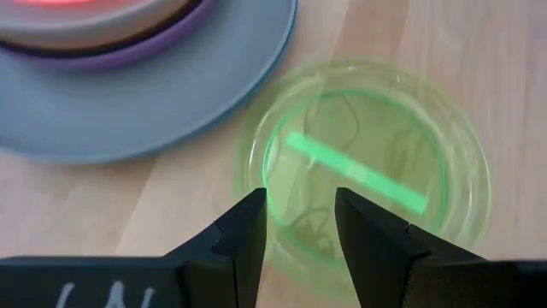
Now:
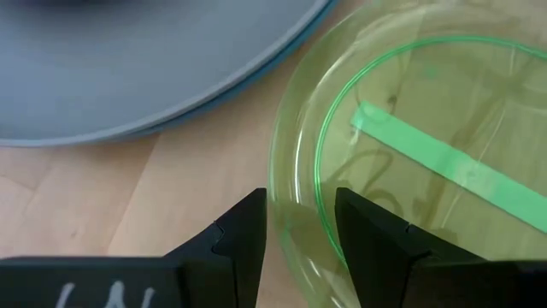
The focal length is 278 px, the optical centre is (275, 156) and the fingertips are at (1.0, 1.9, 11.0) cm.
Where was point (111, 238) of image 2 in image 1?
[119, 239]
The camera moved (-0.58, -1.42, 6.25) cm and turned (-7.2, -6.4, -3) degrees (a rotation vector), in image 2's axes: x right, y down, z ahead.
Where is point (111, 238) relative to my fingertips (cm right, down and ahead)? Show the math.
In image 1: (119, 239)
Lens distortion: small
With the camera's turn undone = (119, 239) rotated by (7.2, 6.4, 3) degrees = (158, 192)
Shift in x = 158 - 111 = 47 px
Pixels from centre = 158 - 275 = -117 px
Depth = (focal length * move right - pixels from centre * move ahead) / shift = (278 * (-0.58) - (-117) * 6.25) / 47 = (-161.24 - (-731.25)) / 47 = 570.01 / 47 = 12.1 cm
Right of the camera = (x - centre x) * depth / focal length = (111 - 275) * 12.1 / 278 = -7.1 cm
Down from the camera = (y - centre y) * depth / focal length = (238 - 156) * 12.1 / 278 = 3.6 cm
From the fingertips = (right, down, depth) - fingertips = (-7.1, 3.6, 12.1) - (1.0, 1.9, 11.0) = (-8.1, 1.7, 1.1) cm
Would the fingertips close on that exact spot? no
